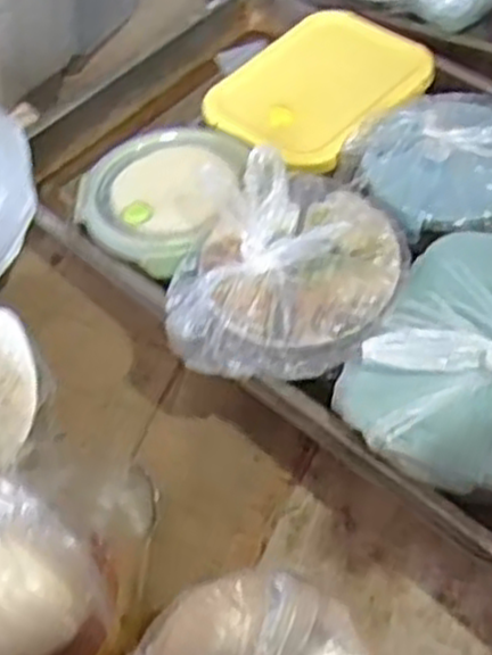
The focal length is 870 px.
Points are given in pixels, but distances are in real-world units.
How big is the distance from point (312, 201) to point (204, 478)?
0.222 m

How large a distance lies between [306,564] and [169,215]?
287 millimetres

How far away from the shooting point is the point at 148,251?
67.3 centimetres

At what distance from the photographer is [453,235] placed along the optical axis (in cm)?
64.4

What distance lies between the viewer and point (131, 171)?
75.1 cm

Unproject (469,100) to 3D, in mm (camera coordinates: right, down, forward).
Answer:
(193, -196, 737)

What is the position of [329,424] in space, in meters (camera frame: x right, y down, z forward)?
(0.057, 0.065, 0.582)

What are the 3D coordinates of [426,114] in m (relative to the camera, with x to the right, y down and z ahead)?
(0.151, -0.178, 0.714)

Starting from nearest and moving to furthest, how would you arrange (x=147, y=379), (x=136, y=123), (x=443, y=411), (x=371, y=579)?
(x=443, y=411)
(x=371, y=579)
(x=147, y=379)
(x=136, y=123)

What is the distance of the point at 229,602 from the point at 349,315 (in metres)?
0.202

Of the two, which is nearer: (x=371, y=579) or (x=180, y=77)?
(x=371, y=579)

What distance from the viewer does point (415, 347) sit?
22.14 inches

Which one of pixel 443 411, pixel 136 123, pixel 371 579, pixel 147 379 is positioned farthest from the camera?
pixel 136 123

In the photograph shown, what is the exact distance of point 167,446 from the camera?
2.161 ft

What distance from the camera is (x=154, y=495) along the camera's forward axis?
0.631 metres

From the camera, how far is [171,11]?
980 millimetres

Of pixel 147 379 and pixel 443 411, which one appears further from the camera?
pixel 147 379

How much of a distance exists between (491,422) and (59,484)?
0.271m

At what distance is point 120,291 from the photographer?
2.443 ft

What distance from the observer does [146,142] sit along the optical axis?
2.322 feet

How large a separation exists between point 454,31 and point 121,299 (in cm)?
48.0

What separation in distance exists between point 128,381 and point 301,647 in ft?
0.953

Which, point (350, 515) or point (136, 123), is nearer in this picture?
point (350, 515)
